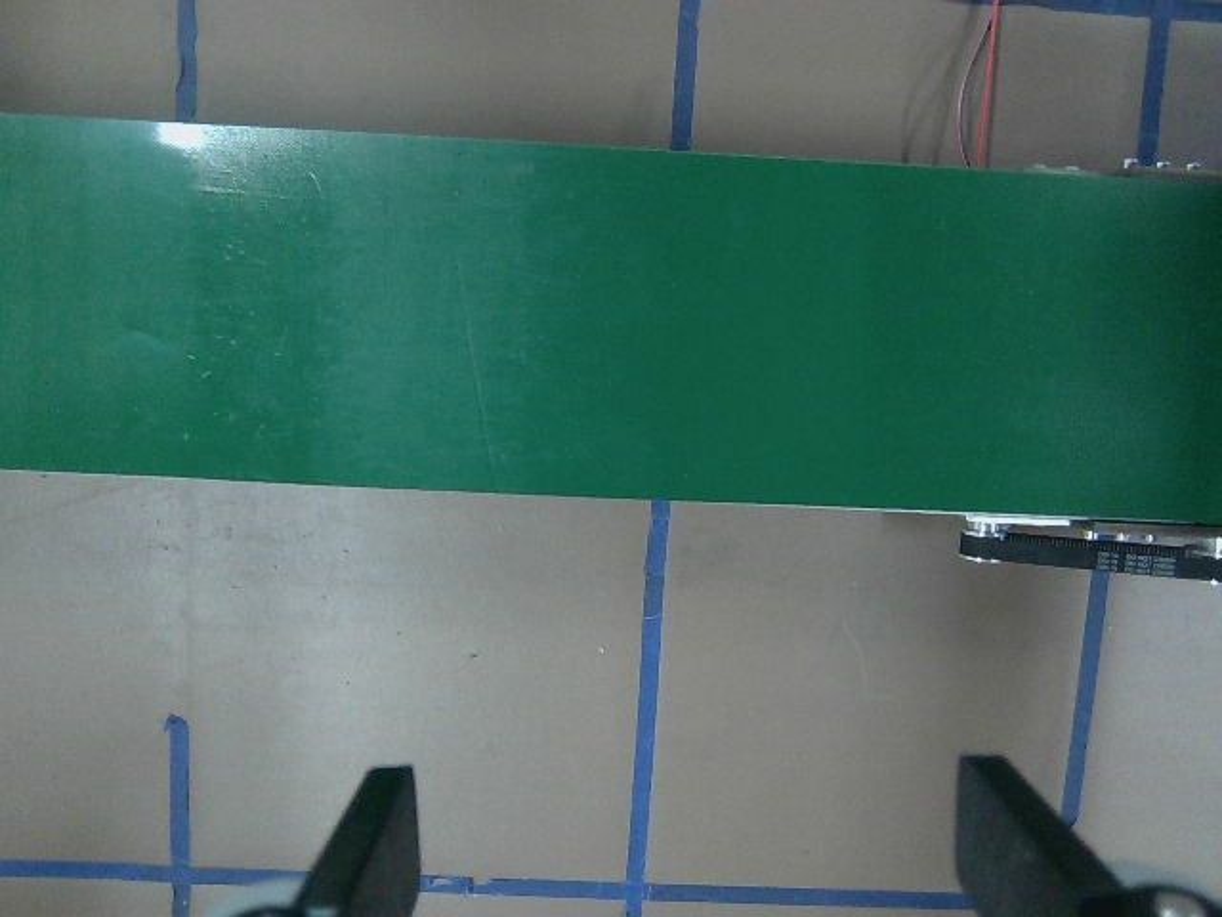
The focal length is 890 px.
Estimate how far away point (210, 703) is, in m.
0.467
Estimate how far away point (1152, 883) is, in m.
0.498
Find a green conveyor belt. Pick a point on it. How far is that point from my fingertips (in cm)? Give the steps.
Where the fingertips would meet: pixel (680, 778), depth ≈ 16.0 cm
Green conveyor belt: pixel (243, 304), depth ≈ 37.4 cm
Ahead = object depth − fingertip depth = 37.4 − 16.0 = 21.4 cm
Right of the fingertips ≈ -16.8 cm
Down from the fingertips ≈ -12.2 cm
Straight-line distance = √(ahead² + right² + down²) = √(21.4² + (-16.8)² + (-12.2)²) = 29.8 cm
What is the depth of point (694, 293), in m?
0.378
